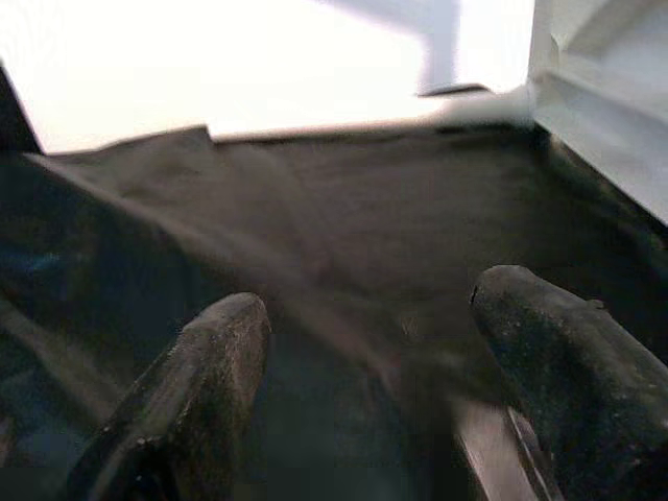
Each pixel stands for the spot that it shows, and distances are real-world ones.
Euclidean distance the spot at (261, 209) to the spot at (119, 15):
246 mm
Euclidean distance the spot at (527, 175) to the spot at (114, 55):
431 mm
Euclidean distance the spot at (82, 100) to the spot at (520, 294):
486 mm
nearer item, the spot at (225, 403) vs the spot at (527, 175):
the spot at (225, 403)
